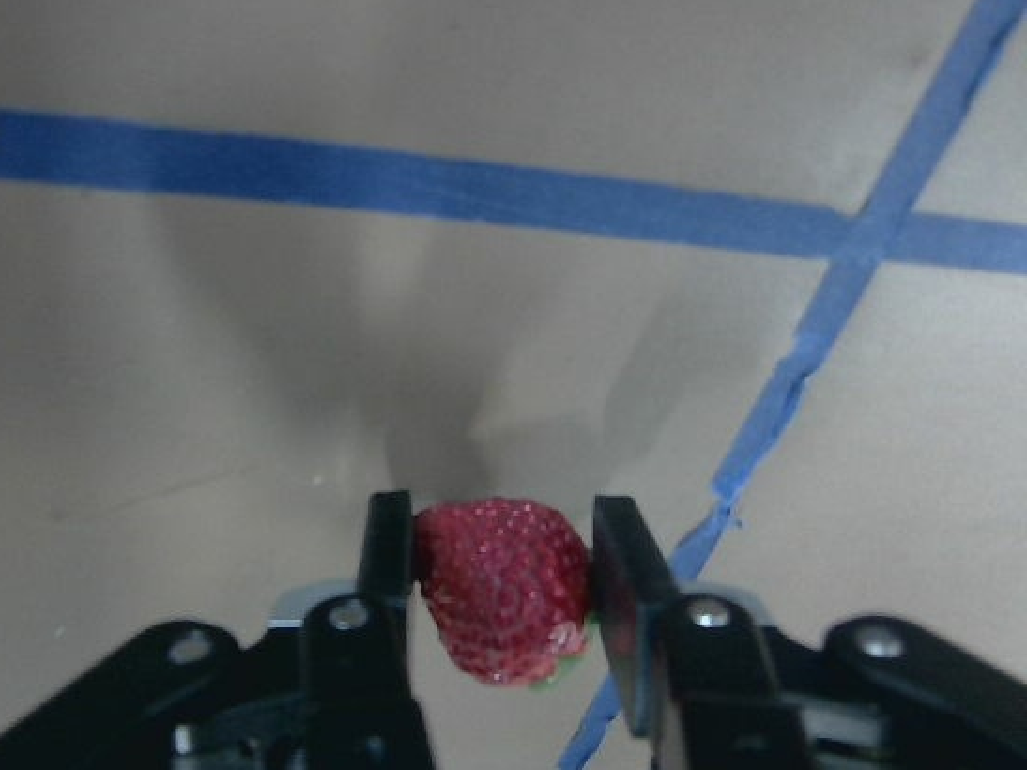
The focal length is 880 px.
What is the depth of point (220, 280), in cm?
12.9
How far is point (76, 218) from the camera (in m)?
0.119
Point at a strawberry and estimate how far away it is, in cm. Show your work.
Location: (498, 562)
Opposite edges: (502, 498), (502, 684)
Apparent size = 684 - 498 = 186 px
Actual size ≈ 3.0 cm
Depth = focal length * actual size / apparent size = 880 * 3.0 / 186 = 14.2 cm
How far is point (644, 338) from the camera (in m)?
0.153
